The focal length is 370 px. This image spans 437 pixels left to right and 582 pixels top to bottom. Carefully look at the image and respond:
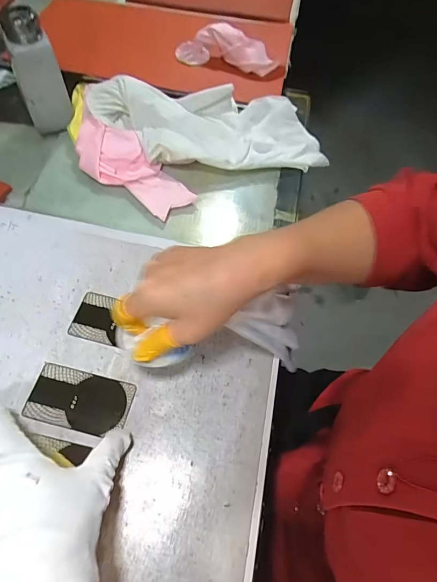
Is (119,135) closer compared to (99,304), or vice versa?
(99,304)

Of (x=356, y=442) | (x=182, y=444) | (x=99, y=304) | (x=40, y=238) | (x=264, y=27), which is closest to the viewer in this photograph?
(x=356, y=442)

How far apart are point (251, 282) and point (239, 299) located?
14 millimetres

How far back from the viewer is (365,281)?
33.9 cm

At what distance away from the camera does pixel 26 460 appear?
23.4 cm

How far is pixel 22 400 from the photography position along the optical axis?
31.0cm

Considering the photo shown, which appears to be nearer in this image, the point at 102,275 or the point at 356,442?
the point at 356,442

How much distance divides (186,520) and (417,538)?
0.17 metres

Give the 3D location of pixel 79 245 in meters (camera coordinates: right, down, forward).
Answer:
(-0.152, -0.049, 0.400)

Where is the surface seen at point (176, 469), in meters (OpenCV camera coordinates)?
(-0.034, 0.141, 0.289)

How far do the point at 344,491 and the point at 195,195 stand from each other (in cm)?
34.6

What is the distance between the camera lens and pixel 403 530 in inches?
6.63

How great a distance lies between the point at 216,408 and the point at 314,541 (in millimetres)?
147

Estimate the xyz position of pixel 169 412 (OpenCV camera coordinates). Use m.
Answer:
(-0.042, 0.104, 0.314)

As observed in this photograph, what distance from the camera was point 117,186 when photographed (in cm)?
45.1

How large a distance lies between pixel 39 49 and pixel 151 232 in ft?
0.82

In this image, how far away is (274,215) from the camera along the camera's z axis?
1.482 ft

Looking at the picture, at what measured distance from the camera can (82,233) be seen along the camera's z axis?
409mm

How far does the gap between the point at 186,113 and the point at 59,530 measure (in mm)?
471

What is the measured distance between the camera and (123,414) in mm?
311

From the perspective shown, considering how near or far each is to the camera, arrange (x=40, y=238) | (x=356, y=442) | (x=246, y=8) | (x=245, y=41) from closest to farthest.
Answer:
(x=356, y=442), (x=40, y=238), (x=245, y=41), (x=246, y=8)

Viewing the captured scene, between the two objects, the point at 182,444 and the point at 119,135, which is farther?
the point at 119,135

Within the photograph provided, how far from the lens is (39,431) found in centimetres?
29.8
